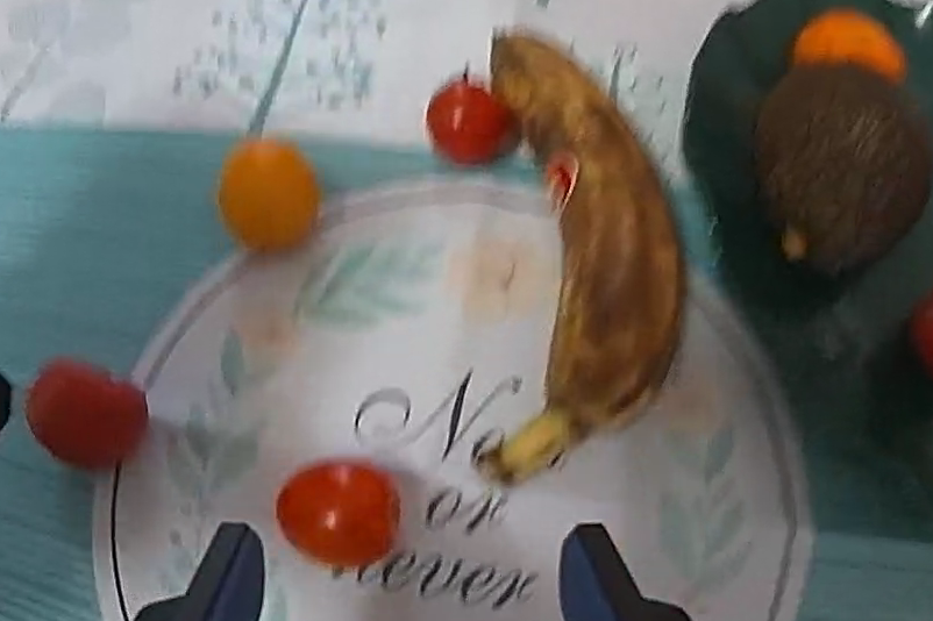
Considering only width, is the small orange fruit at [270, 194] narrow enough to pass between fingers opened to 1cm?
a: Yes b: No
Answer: b
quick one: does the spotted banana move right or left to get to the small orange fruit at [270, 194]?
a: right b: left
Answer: b
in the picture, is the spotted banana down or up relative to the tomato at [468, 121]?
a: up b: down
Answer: b
